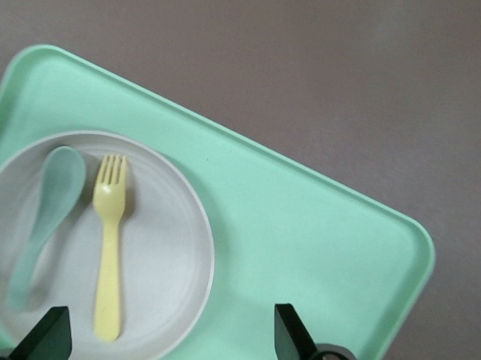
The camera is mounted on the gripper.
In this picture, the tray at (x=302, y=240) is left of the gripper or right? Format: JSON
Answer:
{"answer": "right"}
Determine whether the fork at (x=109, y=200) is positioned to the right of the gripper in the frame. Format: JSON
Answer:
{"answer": false}
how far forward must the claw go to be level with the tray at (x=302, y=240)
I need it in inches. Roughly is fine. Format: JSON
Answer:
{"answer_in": 5}
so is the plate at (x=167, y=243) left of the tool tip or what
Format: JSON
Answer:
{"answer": true}
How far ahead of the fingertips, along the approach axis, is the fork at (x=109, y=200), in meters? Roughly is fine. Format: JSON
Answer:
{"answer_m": 0.12}
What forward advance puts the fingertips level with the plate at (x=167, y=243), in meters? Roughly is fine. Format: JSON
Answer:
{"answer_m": 0.13}
